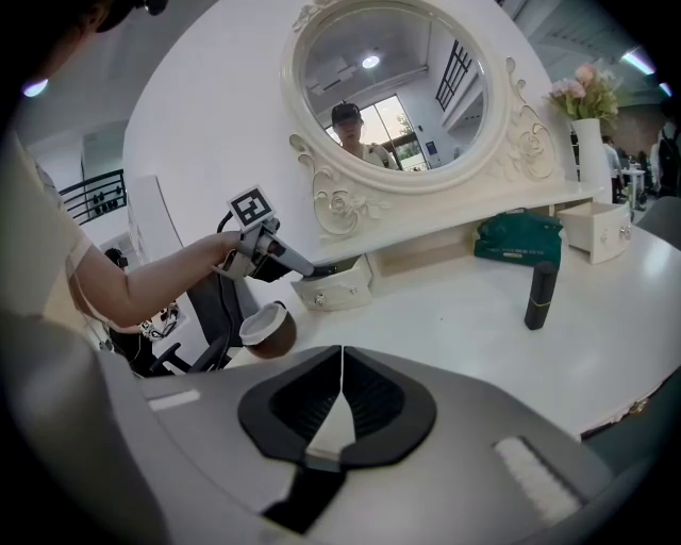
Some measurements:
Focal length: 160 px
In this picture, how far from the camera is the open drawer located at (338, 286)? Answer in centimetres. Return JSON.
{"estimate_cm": 28.8}
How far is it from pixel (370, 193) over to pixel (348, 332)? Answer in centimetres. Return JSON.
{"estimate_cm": 32.2}
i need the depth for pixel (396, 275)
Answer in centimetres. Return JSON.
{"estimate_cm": 34.8}
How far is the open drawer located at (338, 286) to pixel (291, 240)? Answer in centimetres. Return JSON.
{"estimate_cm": 35.7}
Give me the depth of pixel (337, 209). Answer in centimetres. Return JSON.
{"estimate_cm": 39.7}
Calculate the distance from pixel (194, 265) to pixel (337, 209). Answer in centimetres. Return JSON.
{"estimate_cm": 33.9}
